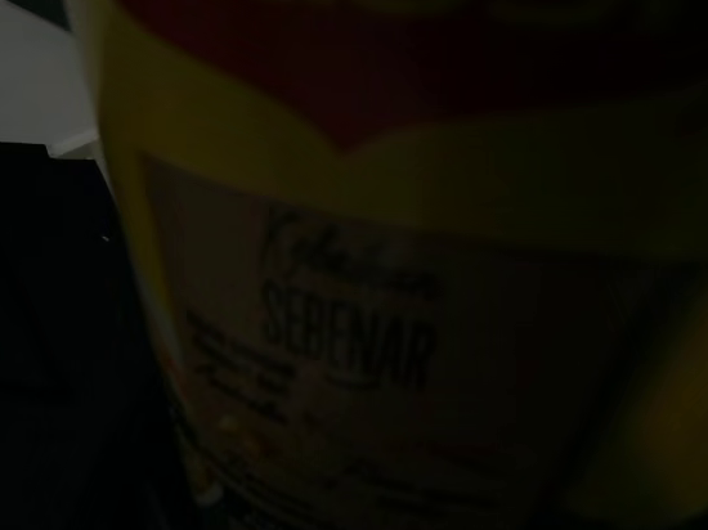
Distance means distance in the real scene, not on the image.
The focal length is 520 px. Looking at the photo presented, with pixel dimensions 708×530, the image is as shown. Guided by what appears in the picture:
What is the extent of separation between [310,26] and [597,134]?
28 millimetres

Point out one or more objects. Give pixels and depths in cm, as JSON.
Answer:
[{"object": "yellow packet", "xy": [429, 270], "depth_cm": 5.5}]

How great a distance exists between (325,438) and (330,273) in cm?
2.6

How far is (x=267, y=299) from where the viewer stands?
6.2 centimetres

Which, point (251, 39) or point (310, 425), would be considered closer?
point (251, 39)

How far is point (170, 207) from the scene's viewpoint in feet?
0.204

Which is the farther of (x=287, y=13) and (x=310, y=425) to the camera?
(x=310, y=425)

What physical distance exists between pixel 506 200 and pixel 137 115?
0.042m

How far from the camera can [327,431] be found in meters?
0.069

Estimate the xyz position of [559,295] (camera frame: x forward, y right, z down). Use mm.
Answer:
(55, 22, 3)

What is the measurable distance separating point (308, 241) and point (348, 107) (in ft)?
0.050

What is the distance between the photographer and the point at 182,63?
0.052 m

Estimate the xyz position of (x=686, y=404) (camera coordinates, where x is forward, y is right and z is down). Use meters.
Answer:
(0.065, 0.042, 0.018)

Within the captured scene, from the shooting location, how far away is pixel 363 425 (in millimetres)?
67

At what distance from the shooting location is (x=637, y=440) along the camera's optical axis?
67 millimetres

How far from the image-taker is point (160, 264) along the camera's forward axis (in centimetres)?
6.8

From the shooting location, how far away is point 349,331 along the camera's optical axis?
0.198 feet
